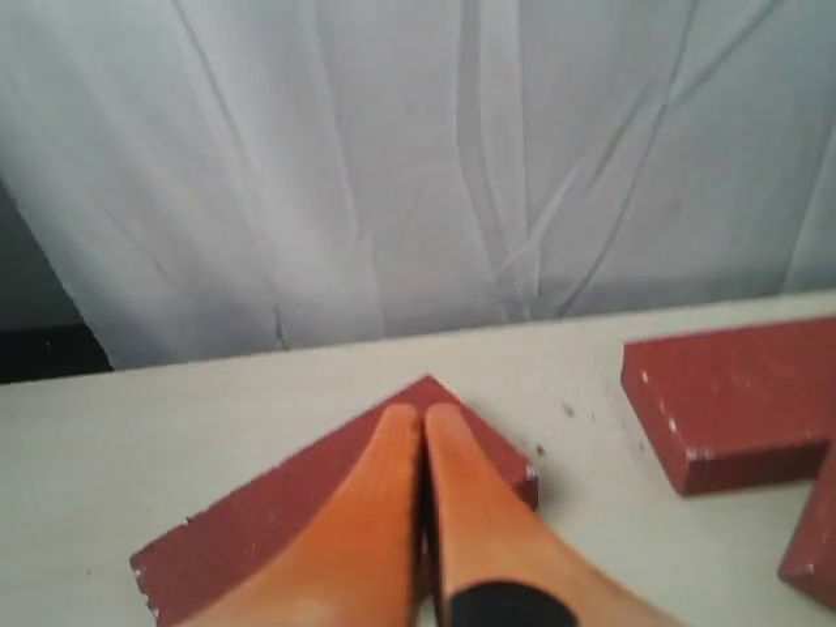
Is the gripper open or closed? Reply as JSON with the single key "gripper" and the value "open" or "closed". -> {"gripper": "closed"}
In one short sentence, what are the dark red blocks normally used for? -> Bricks like these are normally used for building walls and other structures.
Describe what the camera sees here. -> Dark red rectangular blocks that look like bricks lie on a pale, flat surface, with one in the middle and others at the right. Two orange gripper fingers reach up from the bottom of the view, in front of the middle block. A whitish, creased sheet or curtain hangs behind, with a dark area at the far left.
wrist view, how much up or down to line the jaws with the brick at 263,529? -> 21.6 centimetres down.
